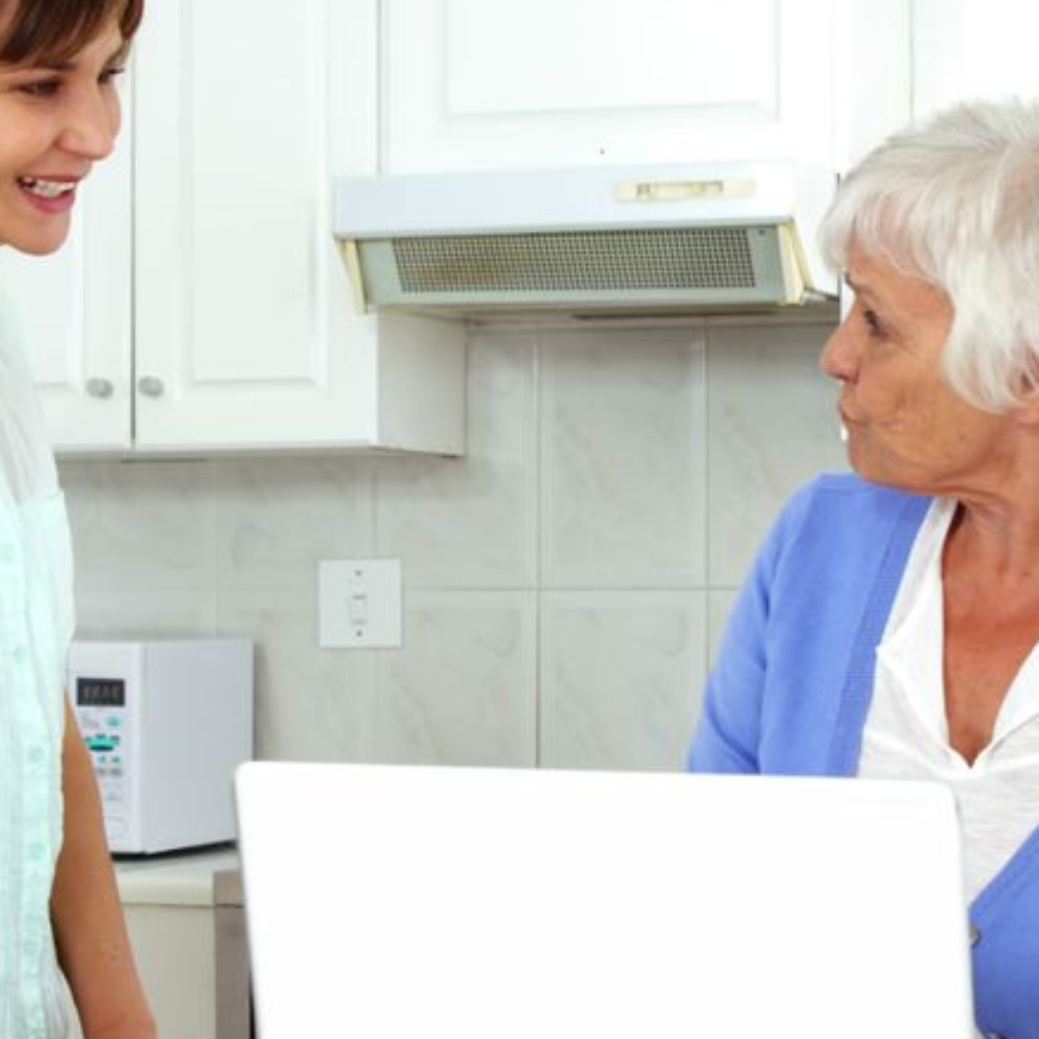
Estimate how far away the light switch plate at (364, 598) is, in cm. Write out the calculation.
Endpoints: (359, 559), (359, 649)
True span: about 12.8 cm
Span in the image = 649 - 559 = 90 px
Focal length: about 2550 px
Distance from the camera = focal length * true span / span in the image = 2550 * 12.8 / 90 = 362.7 cm
